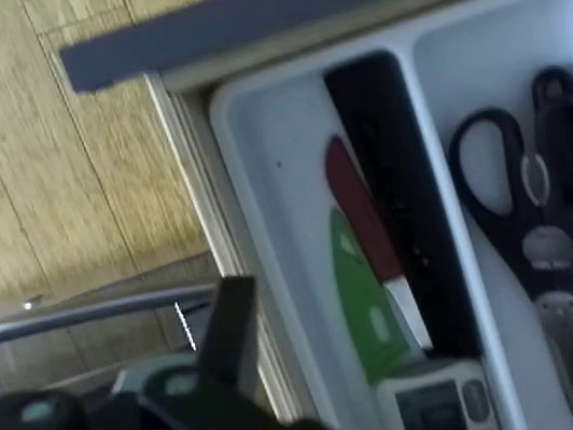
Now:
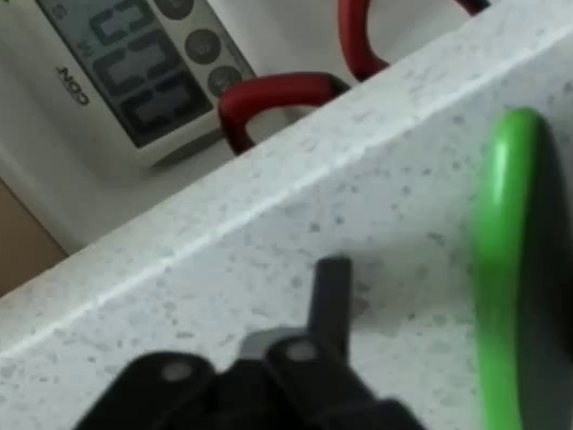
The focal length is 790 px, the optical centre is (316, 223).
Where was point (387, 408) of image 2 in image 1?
on the gripper
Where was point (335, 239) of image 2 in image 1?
out of view
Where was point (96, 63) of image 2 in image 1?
out of view
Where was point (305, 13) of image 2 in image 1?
out of view
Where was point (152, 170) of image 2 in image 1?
out of view
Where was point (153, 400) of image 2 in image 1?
on the gripper
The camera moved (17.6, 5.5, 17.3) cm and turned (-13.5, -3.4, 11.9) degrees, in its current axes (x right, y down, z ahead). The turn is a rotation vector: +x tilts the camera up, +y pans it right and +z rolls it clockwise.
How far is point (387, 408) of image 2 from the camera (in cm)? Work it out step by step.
Match in image 1: it moves with the camera, so can't triangulate
Depth: about 10.1 cm
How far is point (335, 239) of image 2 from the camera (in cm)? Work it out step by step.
Match in image 1: out of view, so can't triangulate
Depth: about 16.1 cm
